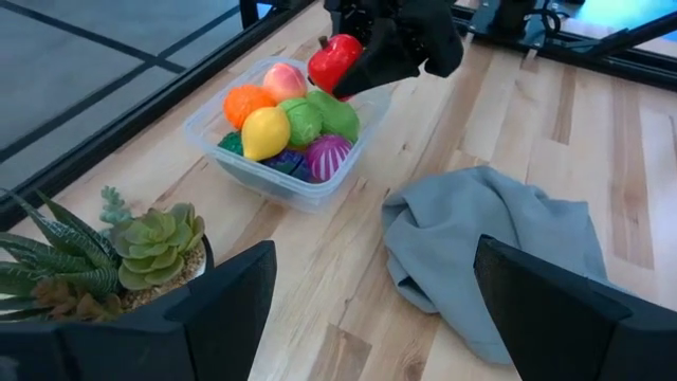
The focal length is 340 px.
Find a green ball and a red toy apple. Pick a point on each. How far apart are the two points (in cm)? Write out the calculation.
Green ball: pixel (304, 115), depth ≈ 34.9 cm
Red toy apple: pixel (334, 57), depth ≈ 31.0 cm
Difference across the image ≈ 5.5 cm
Depth difference = 34.9 − 31.0 = 3.9 cm
Total distance = √(difference across the image² + depth difference²) = √(5.5² + 3.9²) = 6.7 cm
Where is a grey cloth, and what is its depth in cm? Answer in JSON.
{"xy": [463, 204], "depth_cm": 30.9}
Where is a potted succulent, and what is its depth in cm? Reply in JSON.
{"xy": [83, 278], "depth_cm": 19.9}
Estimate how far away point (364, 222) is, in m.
0.354
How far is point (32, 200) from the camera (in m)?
0.343
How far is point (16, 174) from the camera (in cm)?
146.0
